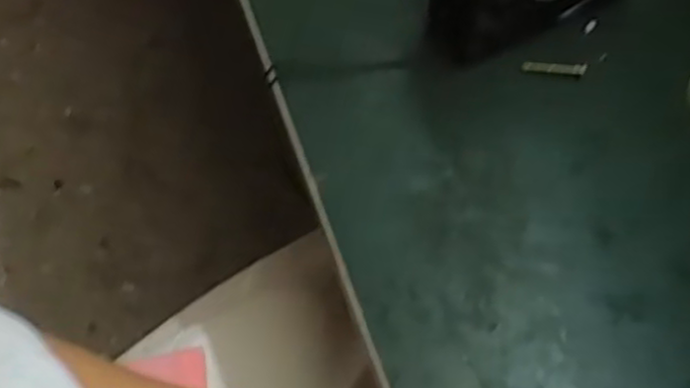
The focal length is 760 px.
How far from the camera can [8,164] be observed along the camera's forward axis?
122.1 cm

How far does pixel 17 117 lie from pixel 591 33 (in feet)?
3.537

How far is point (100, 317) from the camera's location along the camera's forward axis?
111.6cm

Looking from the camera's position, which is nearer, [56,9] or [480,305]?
[480,305]

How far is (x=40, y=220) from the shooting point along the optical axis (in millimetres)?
1185

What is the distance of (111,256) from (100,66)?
34.8 centimetres

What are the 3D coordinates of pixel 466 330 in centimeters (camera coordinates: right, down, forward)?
(5.5, 6.2, 34.9)

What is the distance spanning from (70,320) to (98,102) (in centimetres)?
37.1

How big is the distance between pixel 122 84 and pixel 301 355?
2.980 feet

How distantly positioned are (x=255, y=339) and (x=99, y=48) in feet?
3.173

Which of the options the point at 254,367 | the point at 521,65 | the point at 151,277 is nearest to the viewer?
the point at 521,65

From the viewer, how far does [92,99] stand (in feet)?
4.160

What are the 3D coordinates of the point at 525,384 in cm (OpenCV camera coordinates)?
(7.9, 8.4, 33.7)

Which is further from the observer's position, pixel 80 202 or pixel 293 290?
pixel 80 202

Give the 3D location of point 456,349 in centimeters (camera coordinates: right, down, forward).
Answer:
(5.0, 7.0, 34.6)

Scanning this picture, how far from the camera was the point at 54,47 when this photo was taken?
1.336 m

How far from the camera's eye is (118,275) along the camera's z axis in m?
1.152

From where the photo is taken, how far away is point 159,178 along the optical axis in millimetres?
1220

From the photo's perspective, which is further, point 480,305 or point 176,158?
point 176,158

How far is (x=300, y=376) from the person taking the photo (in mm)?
477

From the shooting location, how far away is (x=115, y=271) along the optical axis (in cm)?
115.7

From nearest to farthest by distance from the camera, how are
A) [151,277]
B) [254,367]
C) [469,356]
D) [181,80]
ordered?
[469,356] → [254,367] → [151,277] → [181,80]

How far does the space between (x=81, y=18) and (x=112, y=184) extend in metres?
0.346
